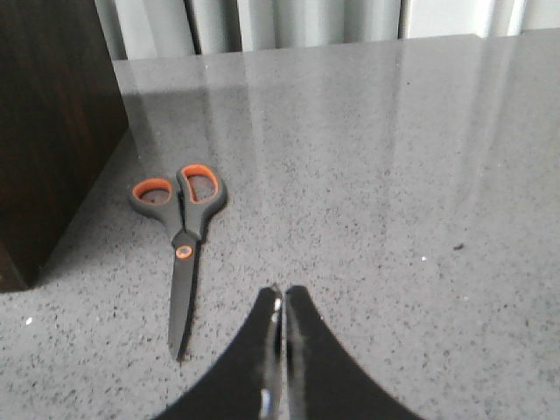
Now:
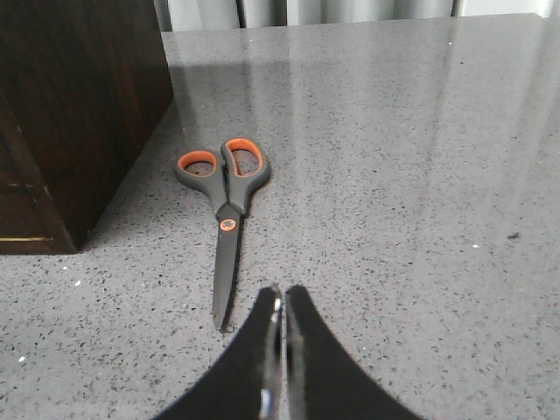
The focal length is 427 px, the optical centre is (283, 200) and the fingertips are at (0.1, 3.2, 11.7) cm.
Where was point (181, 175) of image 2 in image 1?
[136, 204]
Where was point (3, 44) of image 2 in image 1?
out of view
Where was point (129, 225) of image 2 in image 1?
[83, 258]
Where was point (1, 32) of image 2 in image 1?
out of view
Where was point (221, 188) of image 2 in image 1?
[177, 215]
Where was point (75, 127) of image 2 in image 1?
[22, 161]
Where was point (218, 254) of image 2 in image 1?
[174, 282]
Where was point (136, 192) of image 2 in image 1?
[89, 224]
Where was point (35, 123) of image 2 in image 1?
out of view
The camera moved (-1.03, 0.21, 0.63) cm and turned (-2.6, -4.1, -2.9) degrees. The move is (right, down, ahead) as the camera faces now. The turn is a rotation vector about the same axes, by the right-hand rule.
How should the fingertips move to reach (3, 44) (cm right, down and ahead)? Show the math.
Same point in image 1: out of view, so can't triangulate
Depth ≈ 22.4 cm
Right of the camera ≈ -14.5 cm
Down from the camera ≈ -8.1 cm
Offset = (right, down, depth) − fingertips = (-14.5, -8.1, 22.4) − (0.1, 3.2, 11.7) = (-14.6, -11.3, 10.7) cm
Between the fingers? no
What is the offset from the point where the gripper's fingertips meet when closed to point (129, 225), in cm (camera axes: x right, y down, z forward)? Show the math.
Same point in image 1: (83, 258)
Lens distortion: small
Without the rotation = (83, 258) rotated by (2.6, 4.1, 2.9) degrees = (118, 228)
Disparity in x = 118 − 129 = -11 px
Pixels from centre = 118 − 283 = -165 px
Depth = (focal length × move right − pixels from centre × move ahead) ÷ disparity = (427 × (-1.03) − (-165) × 0.63) ÷ (-11) = (-439.81 − (-103.95)) ÷ (-11) = -335.86 ÷ (-11) = 30.5 cm
Right of the camera = (x − centre x) × depth ÷ focal length = (129 − 283) × 30.5 ÷ 427 = -11.0 cm
Down from the camera = (y − centre y) × depth ÷ focal length = (225 − 200) × 30.5 ÷ 427 = 1.8 cm
Offset = (right, down, depth) − fingertips = (-11.0, 1.8, 30.5) − (0.1, 3.2, 11.7) = (-11.1, -1.4, 18.8) cm
Between the fingers? no
